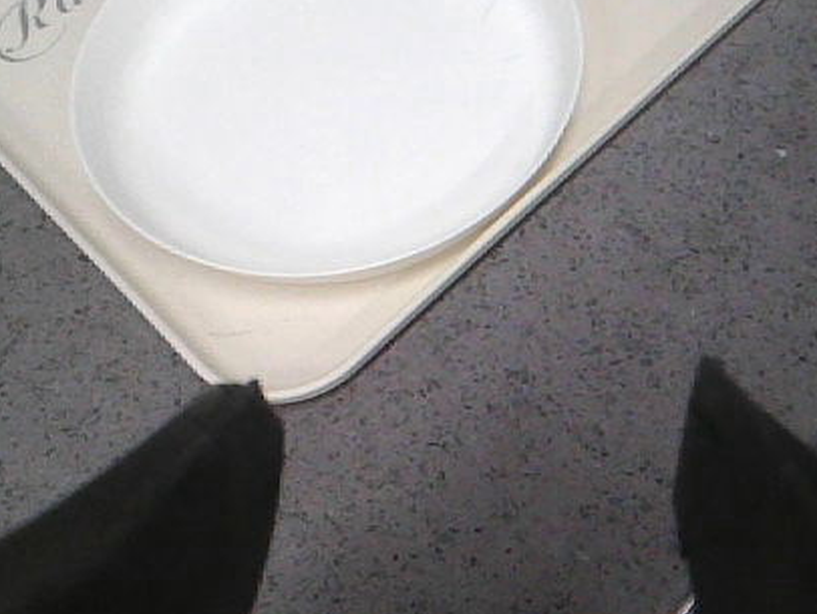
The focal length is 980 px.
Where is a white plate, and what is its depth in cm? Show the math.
Location: (331, 77)
Endpoints: (73, 81), (578, 81)
Apparent span = 578 − 73 = 505 px
True span ≈ 18.2 cm
Distance = focal length × true span ÷ apparent span = 980 × 18.2 ÷ 505 = 35.3 cm
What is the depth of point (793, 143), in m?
0.346
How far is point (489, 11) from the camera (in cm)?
38.2
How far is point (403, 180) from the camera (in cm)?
34.4
